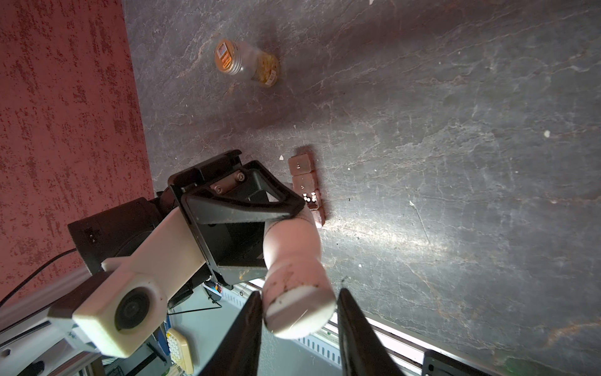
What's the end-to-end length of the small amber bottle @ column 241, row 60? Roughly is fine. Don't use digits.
Ten centimetres
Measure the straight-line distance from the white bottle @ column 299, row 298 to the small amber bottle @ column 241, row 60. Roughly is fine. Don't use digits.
Twenty-nine centimetres
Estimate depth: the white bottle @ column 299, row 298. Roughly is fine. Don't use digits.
Eight centimetres
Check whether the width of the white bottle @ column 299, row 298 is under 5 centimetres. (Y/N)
Y
